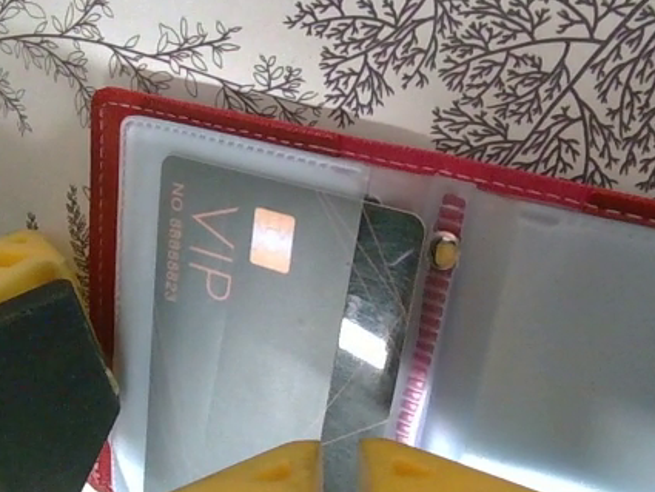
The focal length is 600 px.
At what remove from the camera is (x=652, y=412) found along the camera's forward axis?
0.310 ft

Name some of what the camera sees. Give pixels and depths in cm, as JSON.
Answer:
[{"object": "thin dark card", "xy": [384, 292], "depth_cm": 10.9}, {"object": "VIP card", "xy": [239, 315], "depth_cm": 12.5}, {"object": "brass stud", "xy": [447, 253], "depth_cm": 10.3}]

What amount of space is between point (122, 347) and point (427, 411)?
75 mm

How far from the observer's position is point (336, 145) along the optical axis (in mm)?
110

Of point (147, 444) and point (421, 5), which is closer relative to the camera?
point (421, 5)

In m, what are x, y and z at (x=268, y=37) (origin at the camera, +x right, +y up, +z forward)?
(-0.011, 0.040, 0.114)

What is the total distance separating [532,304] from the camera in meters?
0.099

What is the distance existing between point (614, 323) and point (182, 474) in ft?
0.337

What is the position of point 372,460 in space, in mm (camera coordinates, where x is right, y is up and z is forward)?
(6, -29, 81)

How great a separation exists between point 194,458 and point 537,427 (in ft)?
0.258

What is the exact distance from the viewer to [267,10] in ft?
0.370

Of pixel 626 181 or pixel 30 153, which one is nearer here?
pixel 626 181

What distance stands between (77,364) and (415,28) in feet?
0.296

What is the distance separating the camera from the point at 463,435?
4.32 inches

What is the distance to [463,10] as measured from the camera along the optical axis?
97 millimetres

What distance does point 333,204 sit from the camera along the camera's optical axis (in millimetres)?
110

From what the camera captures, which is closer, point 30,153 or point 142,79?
point 142,79

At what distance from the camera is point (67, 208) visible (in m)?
0.148
